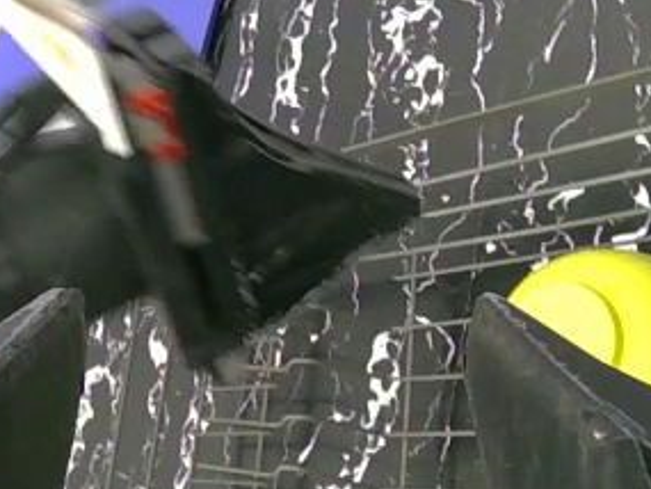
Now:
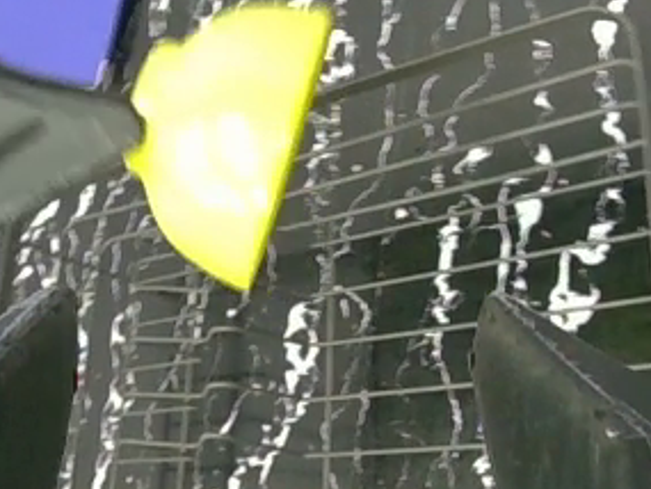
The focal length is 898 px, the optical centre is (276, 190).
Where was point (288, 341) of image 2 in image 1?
[371, 371]
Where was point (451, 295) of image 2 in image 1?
hidden
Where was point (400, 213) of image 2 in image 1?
[490, 248]
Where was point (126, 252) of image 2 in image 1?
hidden
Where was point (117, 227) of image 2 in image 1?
hidden
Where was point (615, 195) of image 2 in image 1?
out of view
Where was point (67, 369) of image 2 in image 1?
on the gripper
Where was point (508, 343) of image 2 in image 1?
on the gripper
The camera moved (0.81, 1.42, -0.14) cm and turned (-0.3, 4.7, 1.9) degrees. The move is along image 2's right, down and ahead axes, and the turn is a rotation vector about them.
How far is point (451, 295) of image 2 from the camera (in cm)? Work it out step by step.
Same point in image 1: hidden, so can't triangulate
Estimated depth ≈ 48.9 cm
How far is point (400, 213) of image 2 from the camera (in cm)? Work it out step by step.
Same point in image 1: (490, 248)
Lens distortion: small
Without the rotation = (490, 248) rotated by (0.3, -4.7, -1.9) degrees = (415, 237)
Shift in y = 237 - 213 = 24 px
Pixels from centre = 237 - 190 = 47 px
Depth = (focal length · move down - pixels from centre · move ahead) / shift = (898 · 1.42 - 47 · (-0.14)) / 24 = (1275.16 - (-6.58)) / 24 = 1281.74 / 24 = 53.4 cm
